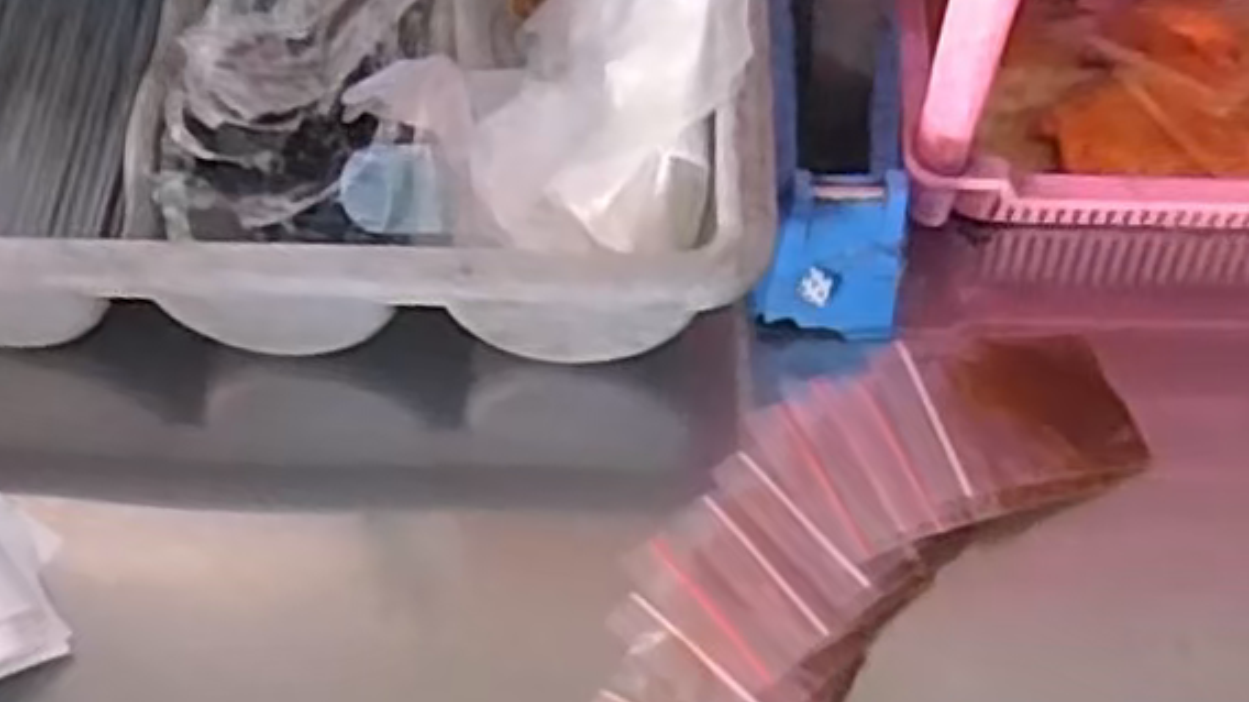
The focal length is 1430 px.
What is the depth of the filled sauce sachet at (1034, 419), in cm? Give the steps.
Edges: (975, 335), (1045, 514)
Physical size ≈ 7.4 cm
Size in pixels = √((1045 - 975)² + (514 - 335)²) = 192 px
Depth = focal length × physical size / size in pixels = 1430 × 7.4 / 192 = 55.1 cm
